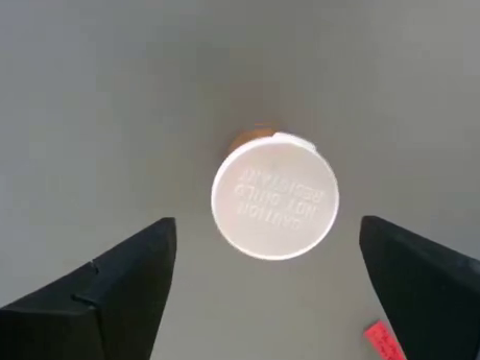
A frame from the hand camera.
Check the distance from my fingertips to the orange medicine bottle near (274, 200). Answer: Distance is 1.6 cm.
